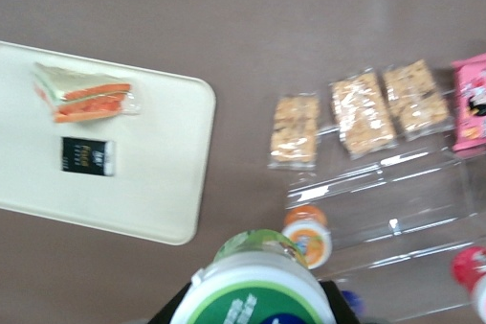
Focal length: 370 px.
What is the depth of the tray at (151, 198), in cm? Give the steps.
Physical size: about 26.7 cm
Opposite edges: (71, 222), (102, 61)
Apparent size = sqrt((102 - 71)^2 + (222 - 61)^2) = 164 px
Distance = focal length * physical size / apparent size = 370 * 26.7 / 164 = 60.2 cm
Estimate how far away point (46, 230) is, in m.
0.611
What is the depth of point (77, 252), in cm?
61.3
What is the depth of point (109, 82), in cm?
53.7
